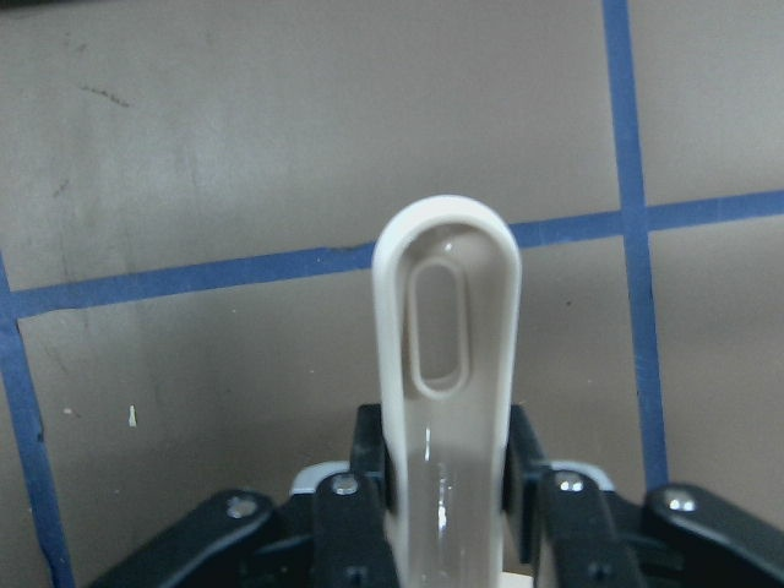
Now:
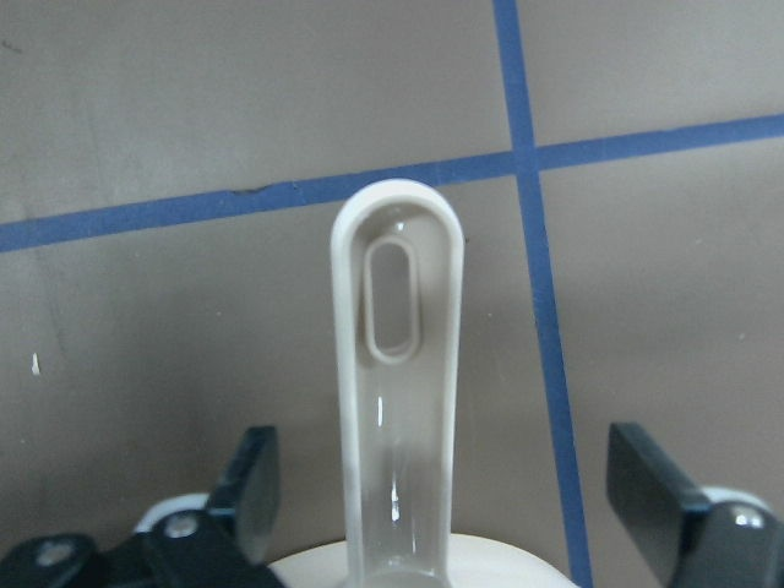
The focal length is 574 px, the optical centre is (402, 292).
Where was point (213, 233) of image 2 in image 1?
[310, 290]
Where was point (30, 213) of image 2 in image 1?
[132, 267]
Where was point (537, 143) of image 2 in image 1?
[647, 203]
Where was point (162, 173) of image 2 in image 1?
[261, 229]
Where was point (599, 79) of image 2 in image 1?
[719, 135]
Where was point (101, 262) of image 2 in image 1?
[199, 317]
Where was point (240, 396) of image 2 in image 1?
[330, 455]
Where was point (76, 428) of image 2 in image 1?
[169, 479]
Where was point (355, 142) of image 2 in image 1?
hidden
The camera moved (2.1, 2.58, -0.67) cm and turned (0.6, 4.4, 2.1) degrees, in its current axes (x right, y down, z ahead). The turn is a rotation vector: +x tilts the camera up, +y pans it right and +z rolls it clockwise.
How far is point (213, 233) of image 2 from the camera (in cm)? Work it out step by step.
Same point in image 1: (310, 290)
Lens distortion: small
With the camera's turn undone = (310, 290) rotated by (-0.6, -4.4, -2.1) degrees = (264, 300)
Shift in y = 300 − 233 = 67 px
Pixels from centre = 300 − 292 = 8 px
Depth = (focal length × move down − pixels from centre × move ahead) ÷ shift = (574 × 2.58 − 8 × (-0.67)) ÷ 67 = (1480.92 − (-5.36)) ÷ 67 = 1486.28 ÷ 67 = 22.2 cm
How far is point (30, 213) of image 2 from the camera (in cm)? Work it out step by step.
Same point in image 1: (132, 267)
Lens distortion: small
With the camera's turn undone = (132, 267) rotated by (-0.6, -4.4, -2.1) degrees = (75, 283)
Shift in y = 283 − 213 = 70 px
Pixels from centre = 283 − 292 = -9 px
Depth = (focal length × move down − pixels from centre × move ahead) ÷ shift = (574 × 2.58 − (-9) × (-0.67)) ÷ 70 = (1480.92 − 6.03) ÷ 70 = 1474.89 ÷ 70 = 21.1 cm
